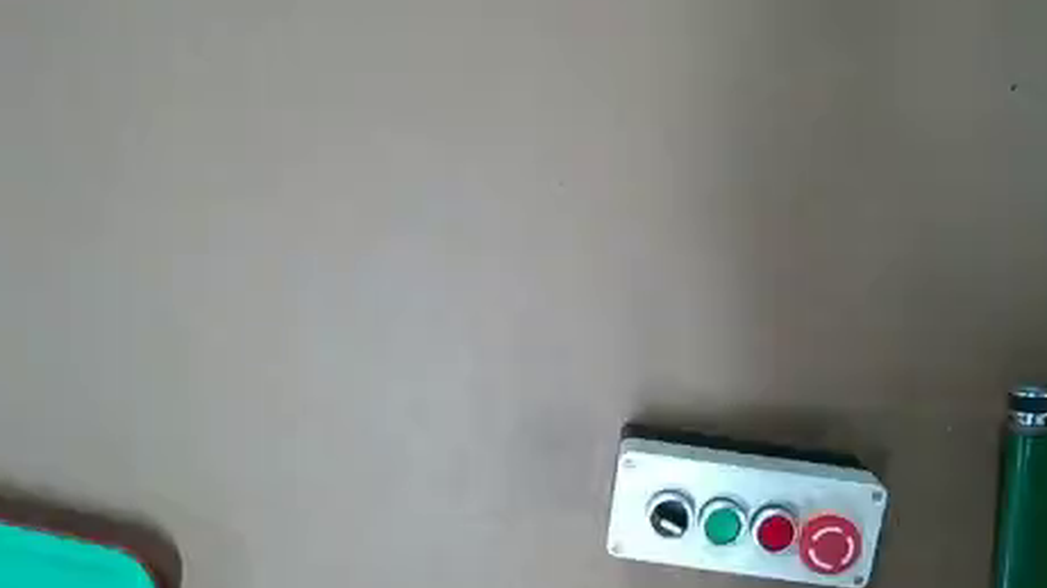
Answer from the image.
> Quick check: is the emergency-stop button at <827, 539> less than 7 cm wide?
yes
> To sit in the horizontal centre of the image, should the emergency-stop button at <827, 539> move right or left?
left
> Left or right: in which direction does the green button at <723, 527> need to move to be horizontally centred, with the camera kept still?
left
